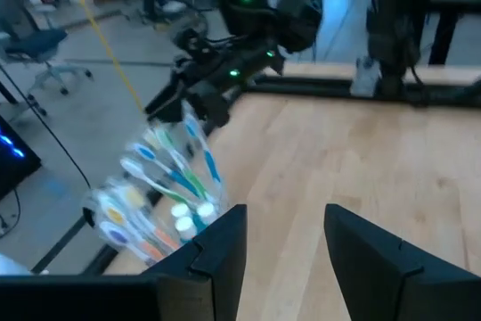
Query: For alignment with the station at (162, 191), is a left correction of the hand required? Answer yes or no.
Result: yes
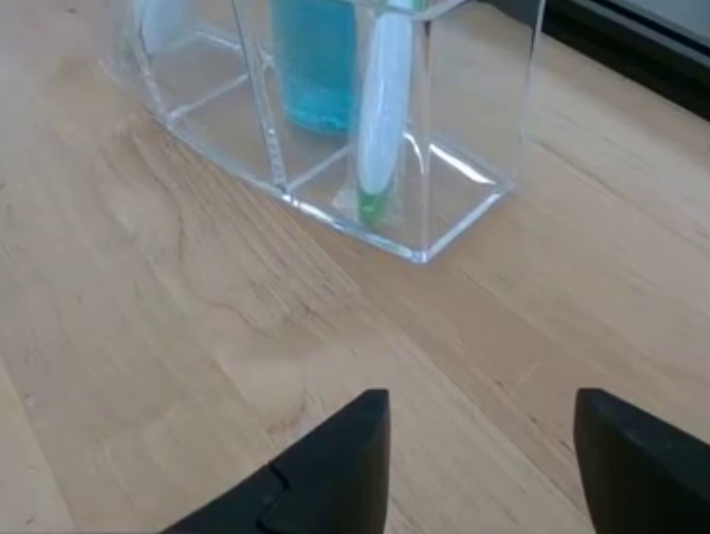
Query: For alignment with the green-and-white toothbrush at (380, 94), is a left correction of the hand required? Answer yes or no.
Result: yes
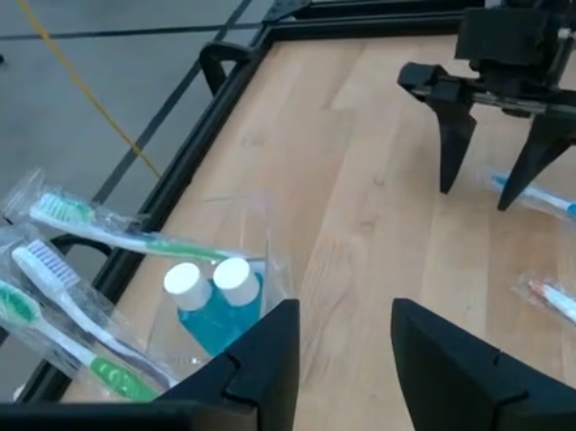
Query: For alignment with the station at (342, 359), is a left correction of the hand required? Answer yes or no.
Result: no
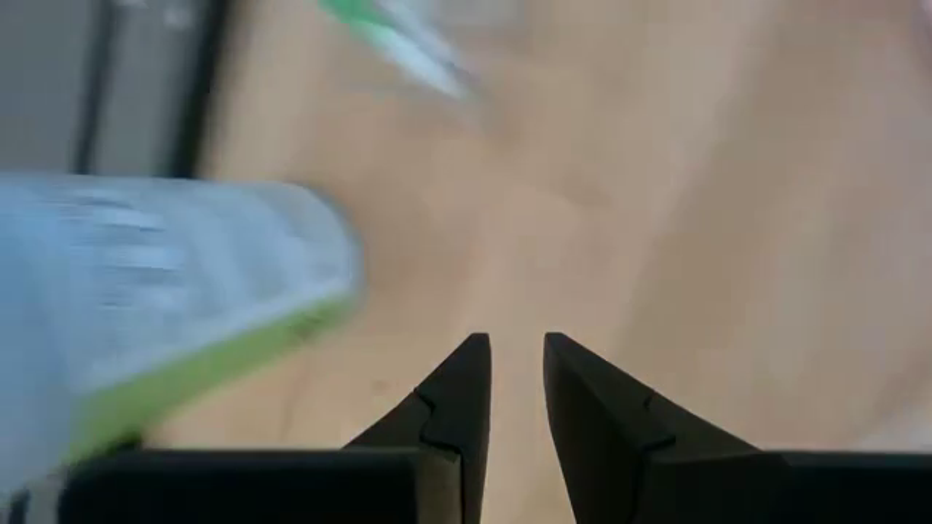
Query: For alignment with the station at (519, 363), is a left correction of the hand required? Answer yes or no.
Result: no
